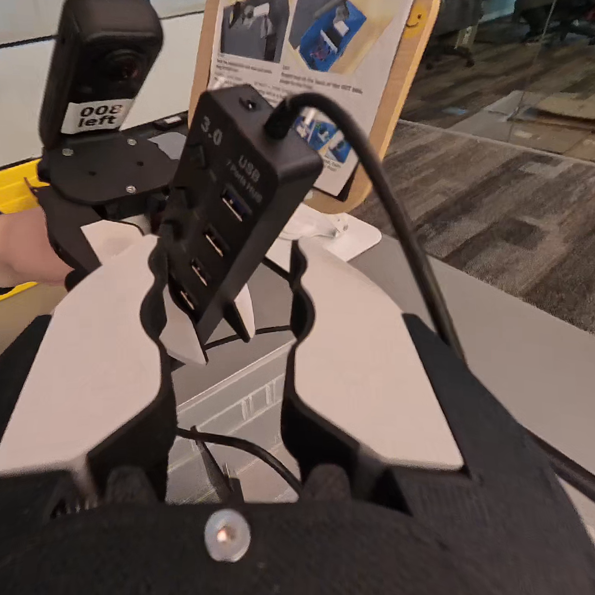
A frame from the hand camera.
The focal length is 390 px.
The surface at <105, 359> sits 77 mm from the camera.
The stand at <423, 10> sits 324 mm from the camera.
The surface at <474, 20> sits 3922 mm from the camera.
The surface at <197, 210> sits 151 mm from the camera.
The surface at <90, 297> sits 91 mm from the camera.
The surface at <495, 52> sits 4467 mm from the camera.
